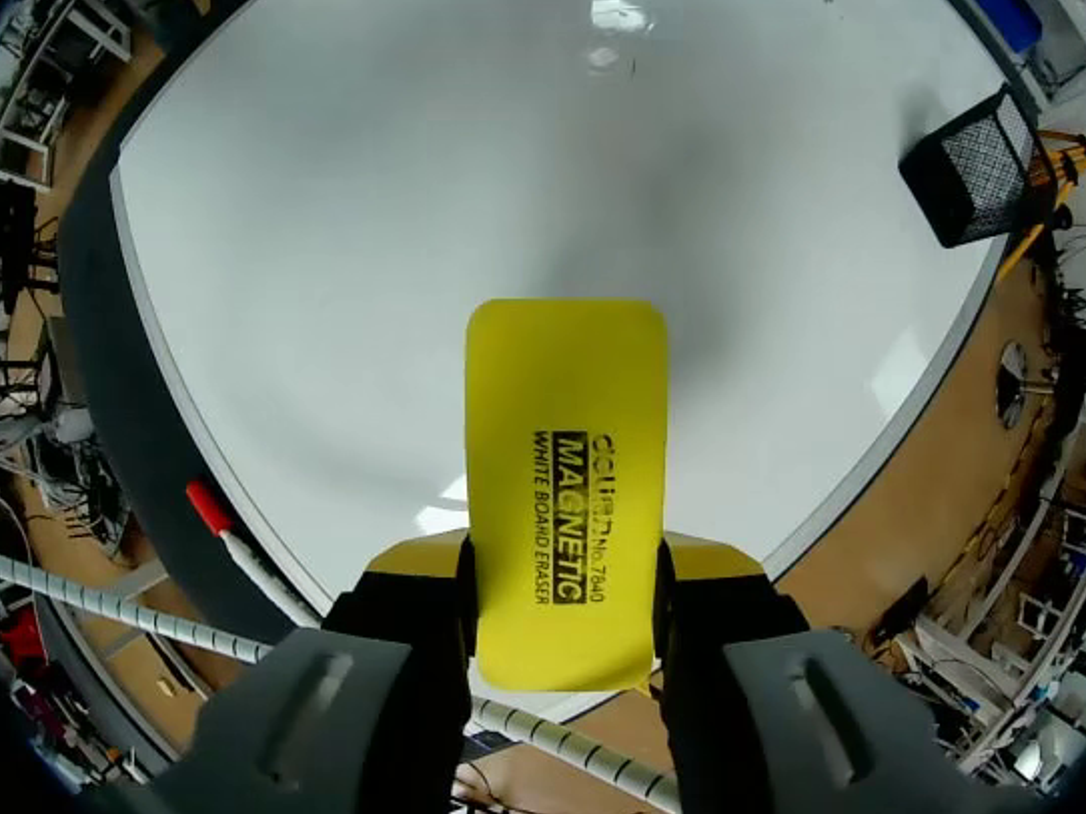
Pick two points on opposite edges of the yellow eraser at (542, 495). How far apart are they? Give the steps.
Physical size ≈ 4.3 cm
Endpoints: (469, 495), (662, 495)
Apparent size = 662 - 469 = 193 px
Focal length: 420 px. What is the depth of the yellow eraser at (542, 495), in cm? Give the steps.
Depth = focal length * physical size / apparent size = 420 * 4.3 / 193 = 9.4 cm
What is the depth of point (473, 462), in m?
0.090
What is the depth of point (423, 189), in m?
0.193
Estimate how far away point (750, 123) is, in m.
0.198
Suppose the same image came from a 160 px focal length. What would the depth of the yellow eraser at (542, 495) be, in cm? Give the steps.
Depth = focal length * physical size / apparent size = 160 * 4.3 / 193 = 3.6 cm
